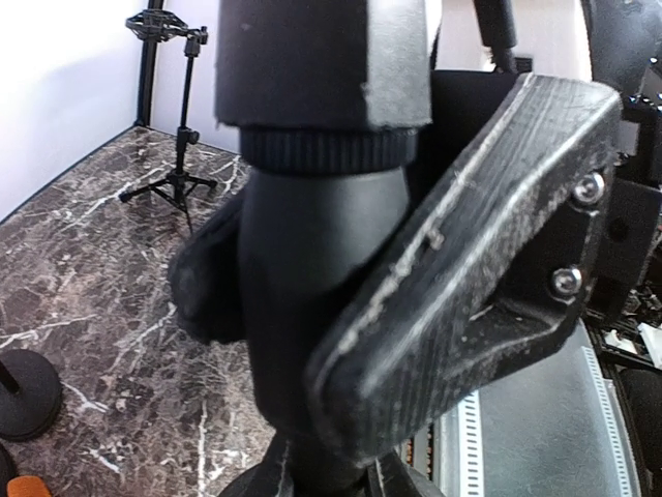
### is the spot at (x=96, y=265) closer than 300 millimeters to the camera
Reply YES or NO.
NO.

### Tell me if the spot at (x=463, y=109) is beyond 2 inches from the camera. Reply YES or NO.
YES.

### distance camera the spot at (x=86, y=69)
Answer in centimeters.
That's 54.4 centimeters.

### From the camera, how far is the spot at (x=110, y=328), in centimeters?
It's about 39.0 centimeters away.

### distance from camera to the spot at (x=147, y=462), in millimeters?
Roughly 292 millimeters.

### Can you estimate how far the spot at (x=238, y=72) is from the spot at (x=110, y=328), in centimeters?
45.3 centimeters or so.

